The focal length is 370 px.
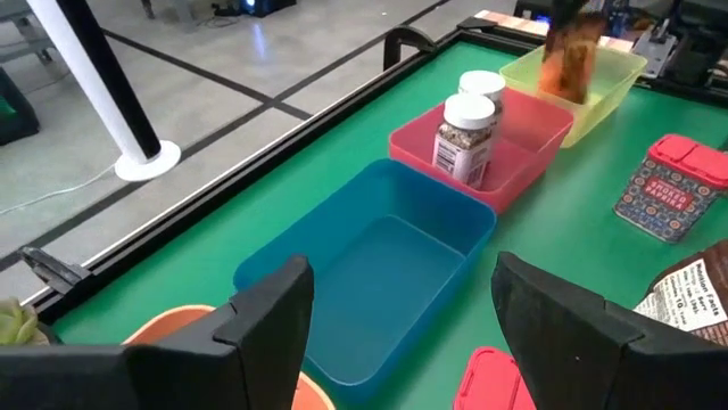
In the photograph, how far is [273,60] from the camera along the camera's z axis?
287.7 centimetres

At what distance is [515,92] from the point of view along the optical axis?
0.48m

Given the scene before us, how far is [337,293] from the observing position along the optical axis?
34.5 centimetres

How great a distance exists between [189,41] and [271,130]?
175.9 centimetres

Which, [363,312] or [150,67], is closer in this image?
[363,312]

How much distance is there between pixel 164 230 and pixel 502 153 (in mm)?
420

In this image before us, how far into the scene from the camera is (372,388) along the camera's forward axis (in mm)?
254

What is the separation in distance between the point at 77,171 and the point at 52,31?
0.82 m

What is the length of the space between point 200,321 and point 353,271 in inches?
11.87

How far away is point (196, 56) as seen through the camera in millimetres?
2978

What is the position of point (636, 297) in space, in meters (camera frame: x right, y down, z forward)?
(0.249, 0.082, 0.338)

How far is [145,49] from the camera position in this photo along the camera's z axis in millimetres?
3112

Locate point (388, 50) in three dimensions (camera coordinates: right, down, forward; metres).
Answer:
(0.041, -0.316, 0.733)

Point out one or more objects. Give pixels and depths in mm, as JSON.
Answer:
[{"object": "blue bin", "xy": [375, 268], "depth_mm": 366}]

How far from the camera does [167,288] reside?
0.35m

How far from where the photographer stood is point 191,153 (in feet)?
6.63

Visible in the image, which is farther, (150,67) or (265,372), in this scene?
(150,67)

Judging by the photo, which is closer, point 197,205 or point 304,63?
point 197,205
